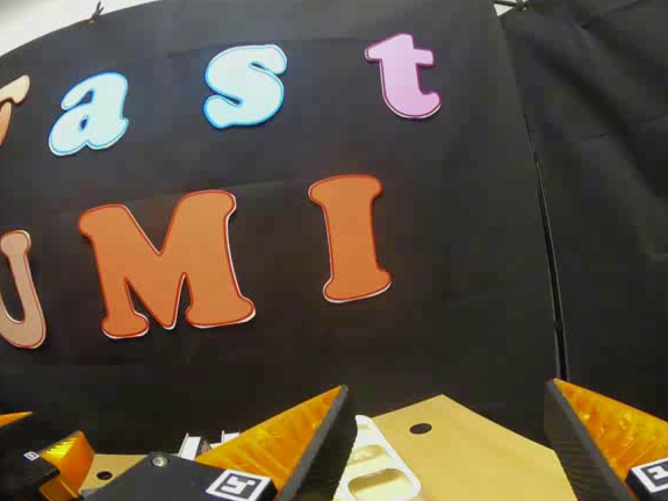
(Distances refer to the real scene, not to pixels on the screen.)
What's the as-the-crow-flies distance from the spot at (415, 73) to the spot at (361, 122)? ~22.9 cm
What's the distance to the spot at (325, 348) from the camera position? ~83.6 cm
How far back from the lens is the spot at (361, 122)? ~82.4 cm
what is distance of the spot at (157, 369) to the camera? ~76.4 cm
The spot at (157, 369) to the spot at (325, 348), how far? ~41.3 cm
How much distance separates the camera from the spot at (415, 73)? ~85.1 cm
